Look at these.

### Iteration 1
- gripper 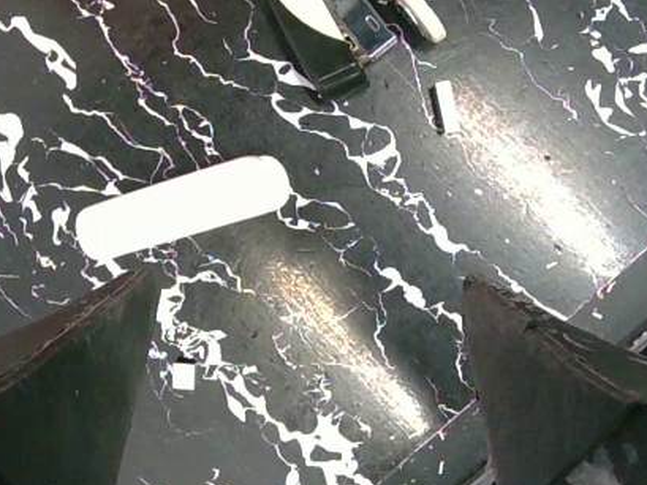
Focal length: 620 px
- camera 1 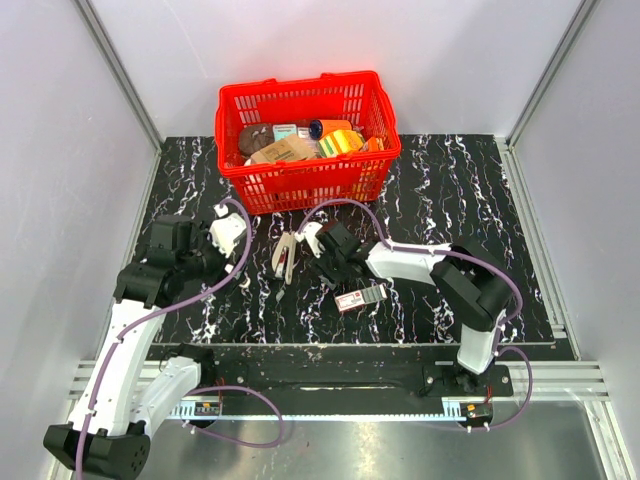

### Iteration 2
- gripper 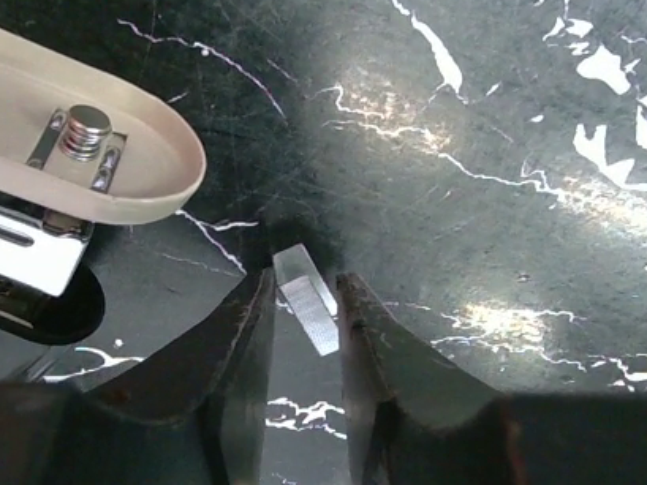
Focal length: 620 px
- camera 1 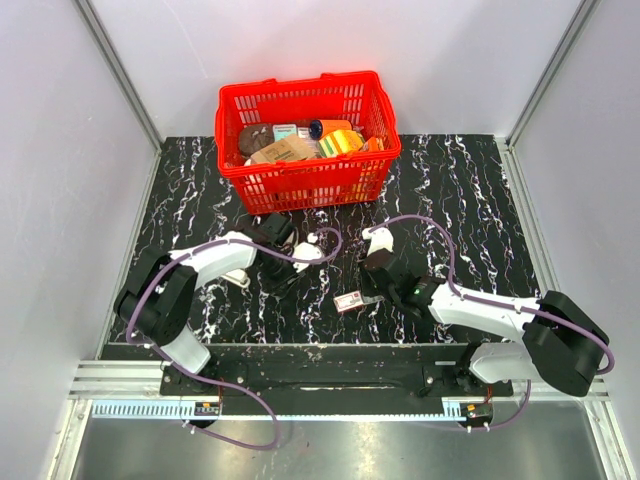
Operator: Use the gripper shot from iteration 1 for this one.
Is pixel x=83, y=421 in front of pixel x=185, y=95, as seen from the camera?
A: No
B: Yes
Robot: B
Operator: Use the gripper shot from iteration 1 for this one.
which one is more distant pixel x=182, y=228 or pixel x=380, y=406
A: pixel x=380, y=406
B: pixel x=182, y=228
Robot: A
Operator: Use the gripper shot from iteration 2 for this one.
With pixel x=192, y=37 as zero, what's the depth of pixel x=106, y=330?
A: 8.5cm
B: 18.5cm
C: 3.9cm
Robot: C
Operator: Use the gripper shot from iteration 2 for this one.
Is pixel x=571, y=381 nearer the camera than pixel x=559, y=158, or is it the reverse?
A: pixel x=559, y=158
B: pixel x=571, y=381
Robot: A
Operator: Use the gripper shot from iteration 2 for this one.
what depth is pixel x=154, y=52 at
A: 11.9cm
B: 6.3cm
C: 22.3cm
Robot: A
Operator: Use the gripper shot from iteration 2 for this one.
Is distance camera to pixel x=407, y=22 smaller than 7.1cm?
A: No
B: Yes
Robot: A
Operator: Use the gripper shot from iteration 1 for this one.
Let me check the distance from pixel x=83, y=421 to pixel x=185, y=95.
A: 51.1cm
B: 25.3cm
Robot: B
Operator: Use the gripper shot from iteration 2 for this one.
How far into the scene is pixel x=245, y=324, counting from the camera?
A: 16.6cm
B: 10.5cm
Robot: B
